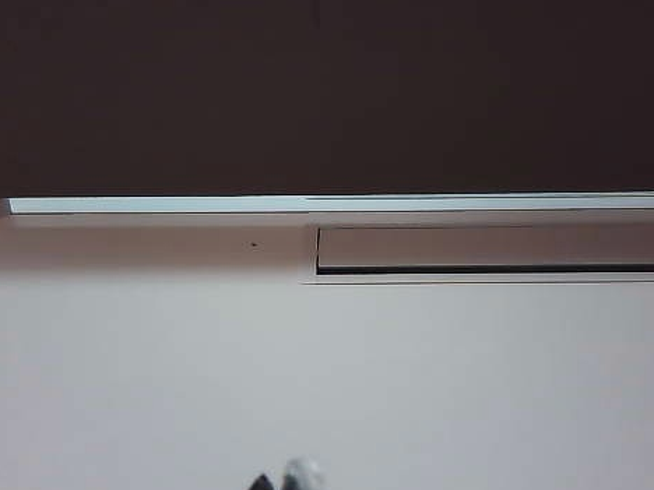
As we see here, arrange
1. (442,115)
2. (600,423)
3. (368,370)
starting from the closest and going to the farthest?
(600,423)
(368,370)
(442,115)

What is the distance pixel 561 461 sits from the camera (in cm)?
33.1

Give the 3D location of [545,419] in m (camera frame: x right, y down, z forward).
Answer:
(0.124, 0.099, 0.361)

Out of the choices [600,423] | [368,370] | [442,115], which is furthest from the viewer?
[442,115]

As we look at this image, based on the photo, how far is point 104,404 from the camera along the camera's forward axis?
1.236ft

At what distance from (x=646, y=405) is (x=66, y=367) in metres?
0.354

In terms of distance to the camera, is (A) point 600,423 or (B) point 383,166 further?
(B) point 383,166

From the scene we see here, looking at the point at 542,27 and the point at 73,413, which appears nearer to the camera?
the point at 73,413

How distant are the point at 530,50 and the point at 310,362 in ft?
1.120

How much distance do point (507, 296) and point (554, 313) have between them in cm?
3.7

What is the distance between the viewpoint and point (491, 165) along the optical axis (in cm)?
60.2

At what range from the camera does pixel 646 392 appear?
1.248ft

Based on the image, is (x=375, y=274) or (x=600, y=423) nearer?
(x=600, y=423)

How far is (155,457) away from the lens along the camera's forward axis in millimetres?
337

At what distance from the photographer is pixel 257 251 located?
1.843 ft

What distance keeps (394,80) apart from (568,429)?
33.7cm

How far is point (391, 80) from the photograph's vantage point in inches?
22.34

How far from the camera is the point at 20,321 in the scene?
0.460 m

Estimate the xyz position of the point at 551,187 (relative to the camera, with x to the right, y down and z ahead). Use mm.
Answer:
(217, -55, 612)

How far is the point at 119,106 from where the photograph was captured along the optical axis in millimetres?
580

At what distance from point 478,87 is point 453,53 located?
3.8cm

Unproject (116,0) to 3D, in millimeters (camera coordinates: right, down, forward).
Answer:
(-178, -207, 541)

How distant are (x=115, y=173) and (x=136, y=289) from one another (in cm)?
15.6
